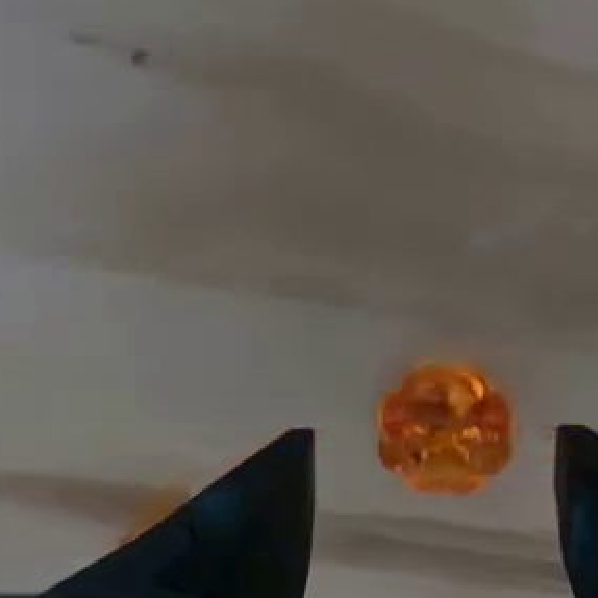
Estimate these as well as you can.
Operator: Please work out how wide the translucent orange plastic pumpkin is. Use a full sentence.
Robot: The width of the translucent orange plastic pumpkin is 2.3 cm.
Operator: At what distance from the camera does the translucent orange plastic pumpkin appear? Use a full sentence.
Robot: In this image, the depth of the translucent orange plastic pumpkin is roughly 11.4 cm.
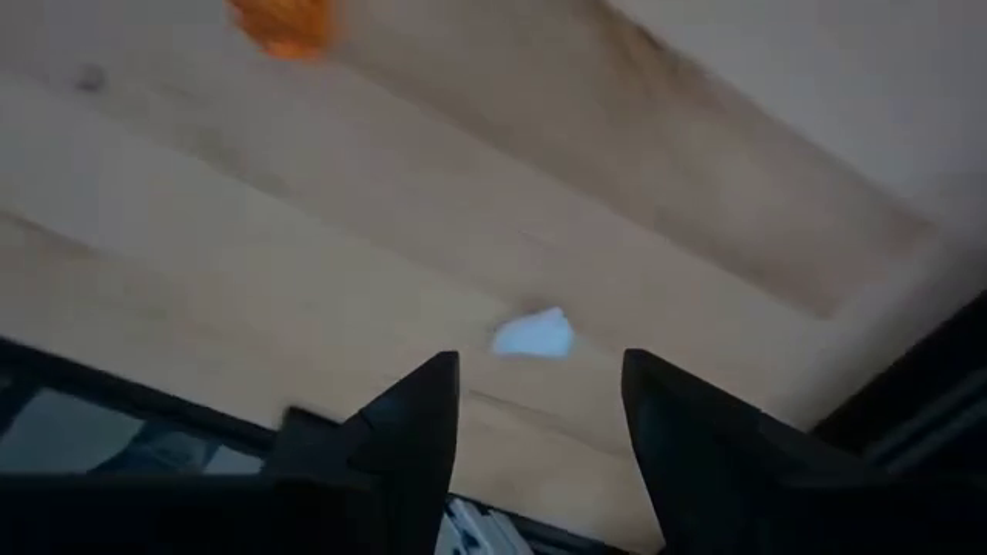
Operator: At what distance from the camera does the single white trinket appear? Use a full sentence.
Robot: In this image, the depth of the single white trinket is roughly 17.2 cm.
